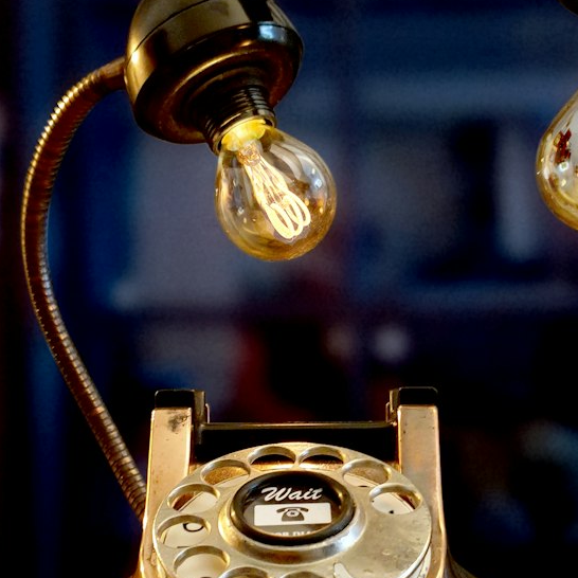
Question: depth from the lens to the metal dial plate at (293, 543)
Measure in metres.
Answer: 0.391 m

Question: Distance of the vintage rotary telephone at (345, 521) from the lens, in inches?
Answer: 15.8 in

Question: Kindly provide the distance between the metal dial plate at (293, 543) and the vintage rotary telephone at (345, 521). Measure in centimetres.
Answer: 1.8 cm

